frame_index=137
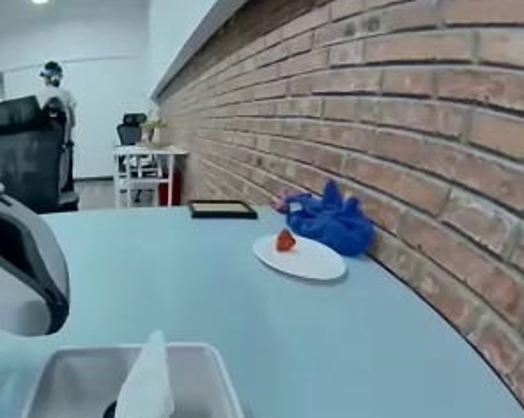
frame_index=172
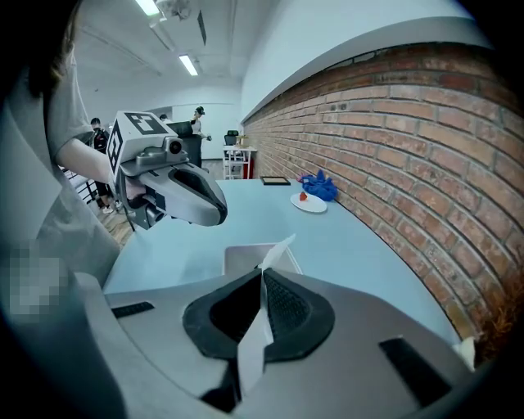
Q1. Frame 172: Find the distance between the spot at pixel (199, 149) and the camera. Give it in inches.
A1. Around 47.1 inches.

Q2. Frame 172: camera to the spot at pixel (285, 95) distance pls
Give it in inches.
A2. Roughly 35.6 inches.

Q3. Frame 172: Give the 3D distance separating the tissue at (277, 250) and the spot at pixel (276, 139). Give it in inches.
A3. 53.9 inches or so.

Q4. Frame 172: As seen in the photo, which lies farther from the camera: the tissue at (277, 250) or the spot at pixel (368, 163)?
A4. Farther: the spot at pixel (368, 163)

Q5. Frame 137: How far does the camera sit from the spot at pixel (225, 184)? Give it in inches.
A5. I'd estimate 54.0 inches.

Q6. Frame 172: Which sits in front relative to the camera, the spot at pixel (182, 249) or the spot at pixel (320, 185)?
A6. Going with the spot at pixel (182, 249).

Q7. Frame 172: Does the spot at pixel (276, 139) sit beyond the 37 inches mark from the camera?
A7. Yes

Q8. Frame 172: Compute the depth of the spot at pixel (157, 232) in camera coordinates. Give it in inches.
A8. The depth is 11.2 inches.

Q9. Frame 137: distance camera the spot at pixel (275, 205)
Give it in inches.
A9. It's about 29.5 inches away.

